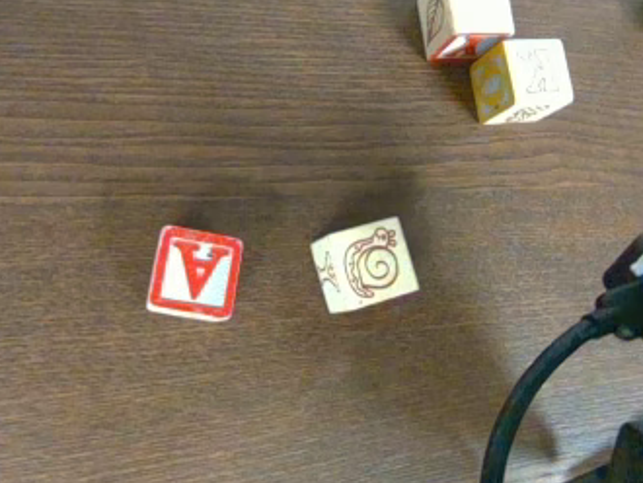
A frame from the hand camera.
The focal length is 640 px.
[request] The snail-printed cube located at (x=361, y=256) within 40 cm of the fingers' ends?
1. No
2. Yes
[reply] 2
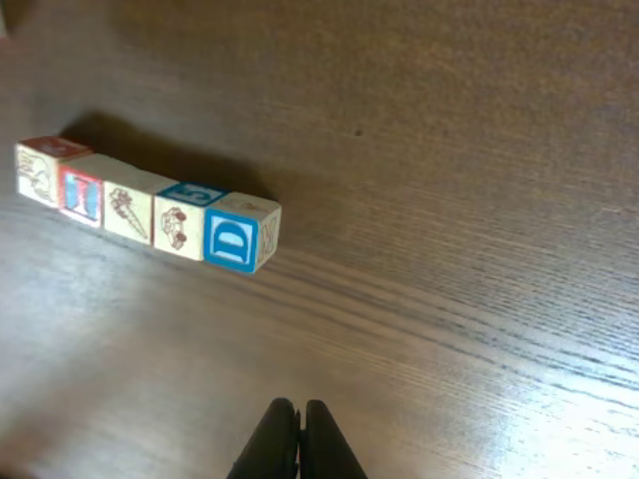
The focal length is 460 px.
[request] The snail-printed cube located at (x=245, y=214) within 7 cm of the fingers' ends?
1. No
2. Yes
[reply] 1
